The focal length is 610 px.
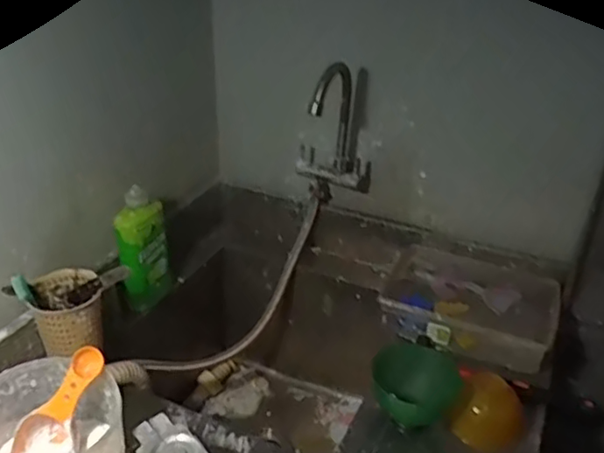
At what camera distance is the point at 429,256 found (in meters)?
1.097

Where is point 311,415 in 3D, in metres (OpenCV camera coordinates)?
(0.018, 0.377, 1.204)

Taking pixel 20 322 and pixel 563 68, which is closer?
pixel 563 68

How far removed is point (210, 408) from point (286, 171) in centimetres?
49.4

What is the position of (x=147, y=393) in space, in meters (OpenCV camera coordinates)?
(-0.224, 0.244, 0.880)

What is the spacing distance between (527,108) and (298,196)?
467 millimetres

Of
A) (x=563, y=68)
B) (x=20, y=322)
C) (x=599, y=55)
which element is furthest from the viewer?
(x=20, y=322)

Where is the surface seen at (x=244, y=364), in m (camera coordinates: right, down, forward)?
(-0.123, 0.295, 1.298)

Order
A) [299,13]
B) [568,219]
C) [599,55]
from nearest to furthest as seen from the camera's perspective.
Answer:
[599,55] < [568,219] < [299,13]

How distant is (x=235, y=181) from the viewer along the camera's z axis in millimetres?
1251

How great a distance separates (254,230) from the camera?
1.248 metres

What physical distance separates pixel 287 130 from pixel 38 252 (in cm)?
49.7

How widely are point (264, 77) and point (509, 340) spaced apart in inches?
24.60

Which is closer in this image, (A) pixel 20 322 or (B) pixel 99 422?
(B) pixel 99 422

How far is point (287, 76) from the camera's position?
1097mm

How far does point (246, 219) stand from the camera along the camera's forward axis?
124.6 centimetres

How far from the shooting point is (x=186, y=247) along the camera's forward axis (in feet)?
3.797

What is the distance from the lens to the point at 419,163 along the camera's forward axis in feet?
3.548

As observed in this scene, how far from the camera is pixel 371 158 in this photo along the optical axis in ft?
3.575

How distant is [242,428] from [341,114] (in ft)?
2.064

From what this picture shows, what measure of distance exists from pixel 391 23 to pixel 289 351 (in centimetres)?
67.6

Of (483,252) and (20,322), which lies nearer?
(20,322)

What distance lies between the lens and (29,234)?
2.858 feet
